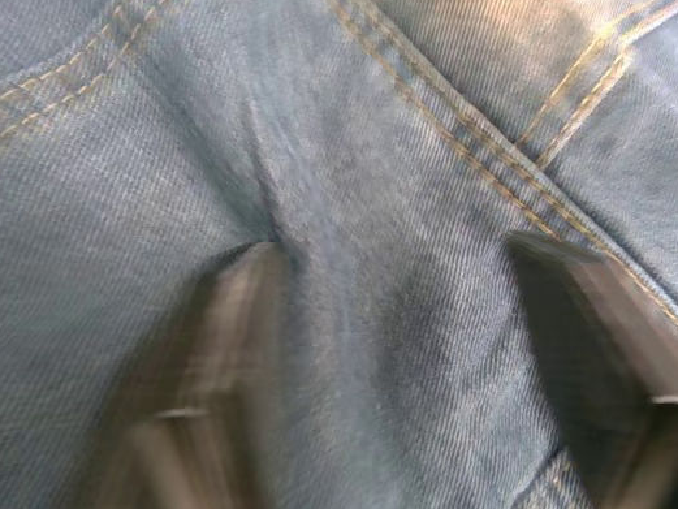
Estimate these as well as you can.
the point at (643,159)/the point at (141,134) farther from lens: the point at (643,159)
the point at (469,132) observed depth: 12.0 cm
the point at (212,284) camera distance: 7.6 cm
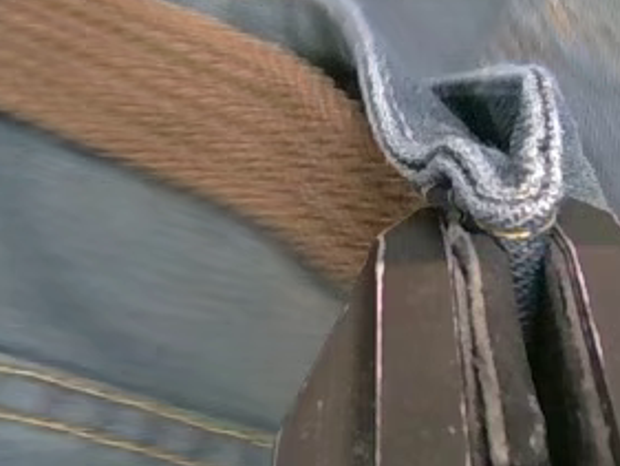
the point at (579,3)/the point at (517,418) farther from lens: the point at (579,3)
the point at (413,403) observed depth: 6.1 cm
the point at (270,173) camera distance: 11.8 cm
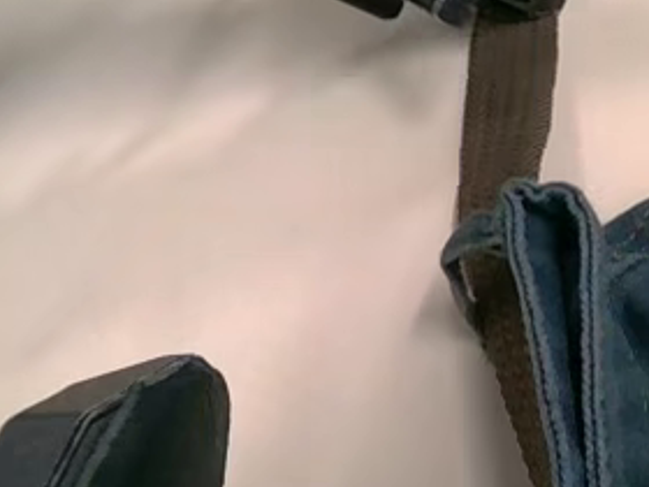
the point at (59,323)/the point at (209,430) farther from lens: the point at (59,323)
the point at (244,265) observed depth: 27.4 cm
the point at (529,242) camera distance: 20.2 cm
